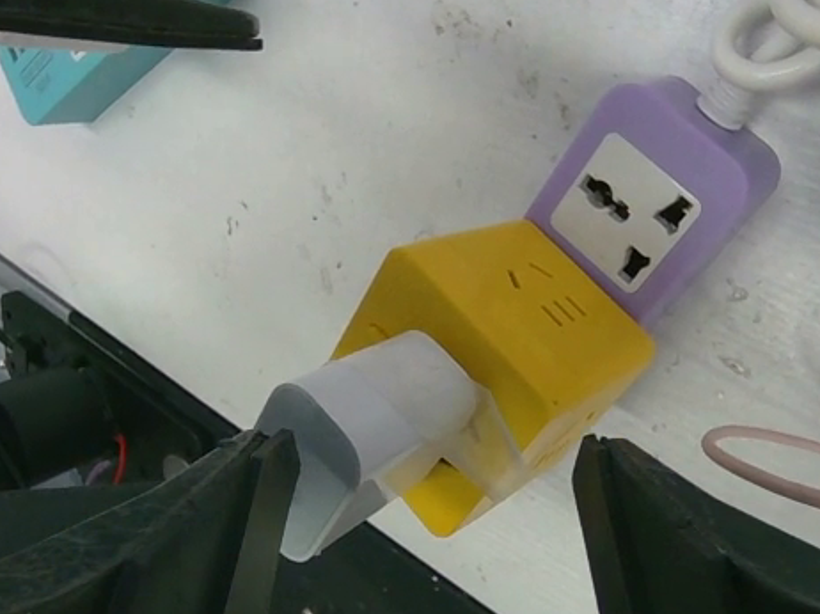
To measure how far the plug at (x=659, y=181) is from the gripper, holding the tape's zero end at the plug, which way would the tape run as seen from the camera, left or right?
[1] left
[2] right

1

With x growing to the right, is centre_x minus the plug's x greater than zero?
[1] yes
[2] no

2

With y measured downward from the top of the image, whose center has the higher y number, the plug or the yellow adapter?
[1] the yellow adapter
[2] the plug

1

